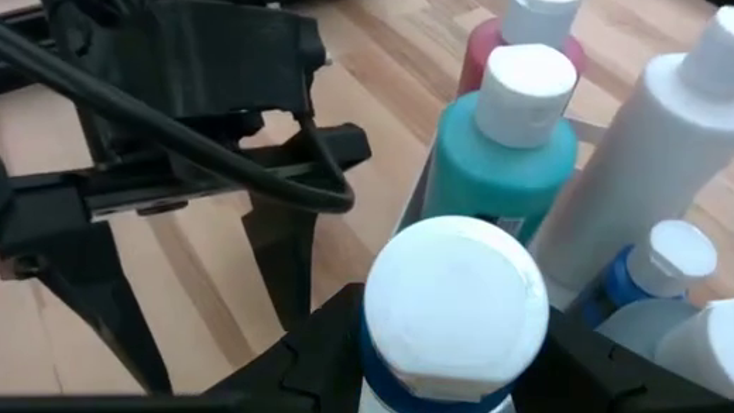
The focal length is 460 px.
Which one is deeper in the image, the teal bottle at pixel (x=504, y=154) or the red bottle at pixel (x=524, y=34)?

the red bottle

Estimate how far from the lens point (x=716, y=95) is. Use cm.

15.8 centimeters

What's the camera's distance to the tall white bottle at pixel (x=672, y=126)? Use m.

0.167 meters

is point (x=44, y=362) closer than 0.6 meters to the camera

yep

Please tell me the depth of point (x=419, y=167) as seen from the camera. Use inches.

13.3 inches

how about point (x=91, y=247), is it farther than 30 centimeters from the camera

nope

